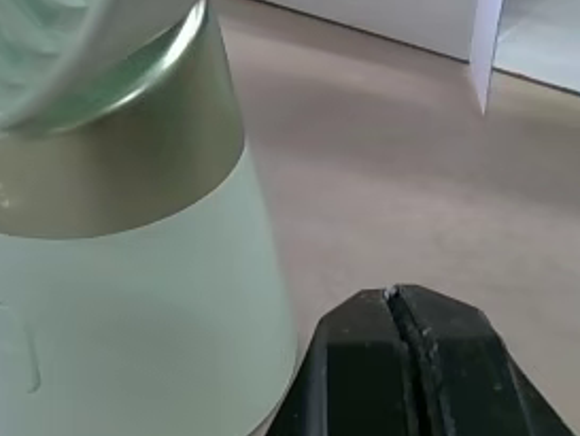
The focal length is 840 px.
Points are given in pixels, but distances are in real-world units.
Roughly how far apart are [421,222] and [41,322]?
14.5cm

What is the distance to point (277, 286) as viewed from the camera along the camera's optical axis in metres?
0.209

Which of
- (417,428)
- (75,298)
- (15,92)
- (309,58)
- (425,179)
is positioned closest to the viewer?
(417,428)

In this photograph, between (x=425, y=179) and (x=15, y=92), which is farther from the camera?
(x=425, y=179)

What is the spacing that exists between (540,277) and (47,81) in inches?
7.24

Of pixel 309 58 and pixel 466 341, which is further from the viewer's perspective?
pixel 309 58

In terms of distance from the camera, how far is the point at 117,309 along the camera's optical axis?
0.173m

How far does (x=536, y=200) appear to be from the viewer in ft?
0.950

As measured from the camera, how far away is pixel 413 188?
29.8 cm

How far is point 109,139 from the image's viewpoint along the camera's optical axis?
0.157 meters

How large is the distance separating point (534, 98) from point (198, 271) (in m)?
0.218

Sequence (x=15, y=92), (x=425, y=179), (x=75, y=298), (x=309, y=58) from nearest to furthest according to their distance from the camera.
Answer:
(x=15, y=92) < (x=75, y=298) < (x=425, y=179) < (x=309, y=58)

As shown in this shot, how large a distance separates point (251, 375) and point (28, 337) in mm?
52

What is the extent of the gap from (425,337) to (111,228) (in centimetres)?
10.1

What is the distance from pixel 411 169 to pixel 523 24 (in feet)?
0.441

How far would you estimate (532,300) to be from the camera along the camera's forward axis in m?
0.245

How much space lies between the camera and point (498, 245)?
26.8cm

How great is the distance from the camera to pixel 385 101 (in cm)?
35.0

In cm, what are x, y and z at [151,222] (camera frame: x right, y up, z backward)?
(-2.7, -0.1, -16.8)

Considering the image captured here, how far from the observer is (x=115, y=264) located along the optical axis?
169 mm

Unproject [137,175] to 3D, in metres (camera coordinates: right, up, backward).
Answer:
(-0.029, 0.008, -0.163)

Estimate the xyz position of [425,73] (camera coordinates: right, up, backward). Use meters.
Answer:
(0.060, 0.064, -0.370)

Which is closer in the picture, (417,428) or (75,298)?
(417,428)
